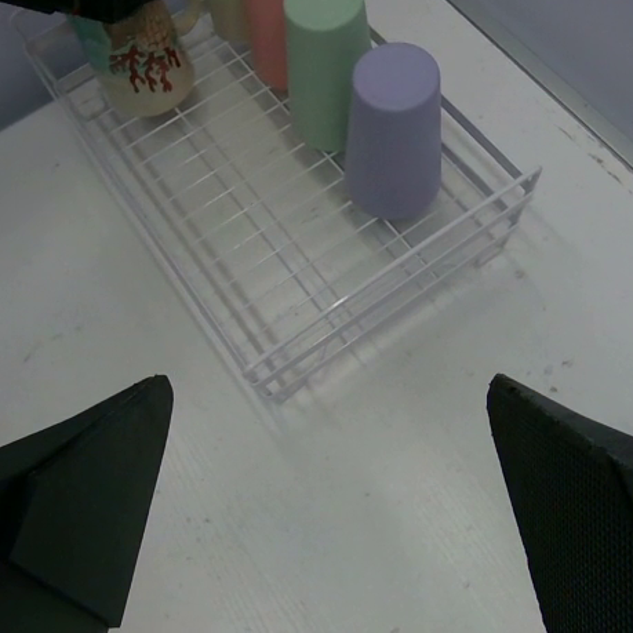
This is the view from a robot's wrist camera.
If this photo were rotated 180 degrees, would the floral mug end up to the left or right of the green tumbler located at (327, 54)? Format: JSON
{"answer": "right"}
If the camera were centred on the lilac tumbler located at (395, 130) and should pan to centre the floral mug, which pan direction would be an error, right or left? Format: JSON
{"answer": "right"}
